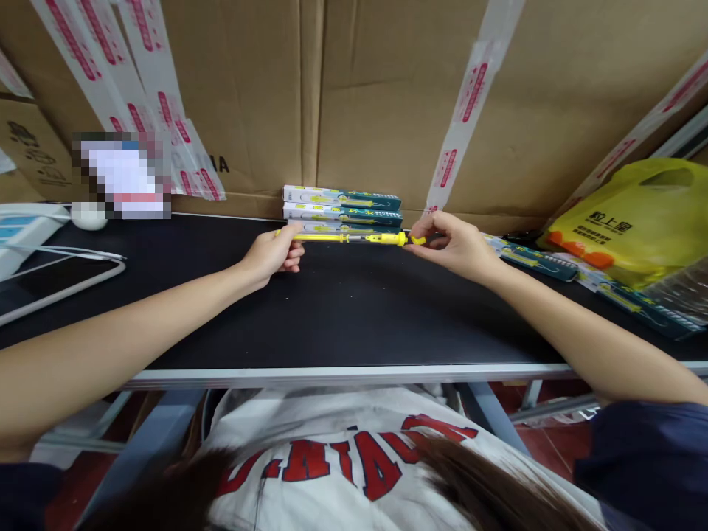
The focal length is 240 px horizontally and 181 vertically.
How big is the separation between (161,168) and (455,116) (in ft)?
1.65

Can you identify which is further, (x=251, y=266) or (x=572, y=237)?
(x=572, y=237)

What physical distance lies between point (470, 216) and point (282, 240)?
42.9cm

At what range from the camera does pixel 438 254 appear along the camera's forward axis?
0.960ft

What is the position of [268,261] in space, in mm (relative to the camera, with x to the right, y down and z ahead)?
(-99, -6, 272)

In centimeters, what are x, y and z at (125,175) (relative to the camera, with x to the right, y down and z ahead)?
(-35.5, -18.4, 37.0)

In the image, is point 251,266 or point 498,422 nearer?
point 251,266

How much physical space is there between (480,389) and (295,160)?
24.32 inches

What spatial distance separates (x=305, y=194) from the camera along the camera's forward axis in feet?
1.44

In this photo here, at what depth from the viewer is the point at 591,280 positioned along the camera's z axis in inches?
16.90

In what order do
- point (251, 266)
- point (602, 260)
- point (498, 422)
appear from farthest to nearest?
point (602, 260), point (498, 422), point (251, 266)

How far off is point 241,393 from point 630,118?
0.93 metres

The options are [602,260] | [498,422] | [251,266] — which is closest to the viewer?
[251,266]

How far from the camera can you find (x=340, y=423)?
0.25 meters

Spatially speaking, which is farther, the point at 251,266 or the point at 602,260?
the point at 602,260

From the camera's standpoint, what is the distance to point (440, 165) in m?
0.45

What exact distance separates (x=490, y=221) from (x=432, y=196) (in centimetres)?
16.1

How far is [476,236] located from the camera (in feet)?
0.88

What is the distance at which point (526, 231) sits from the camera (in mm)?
577

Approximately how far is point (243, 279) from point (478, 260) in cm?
25.7

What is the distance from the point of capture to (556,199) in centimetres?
54.0

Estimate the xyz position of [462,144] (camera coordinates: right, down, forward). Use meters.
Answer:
(0.185, -0.274, 0.426)

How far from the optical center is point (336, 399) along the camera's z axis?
0.996 ft
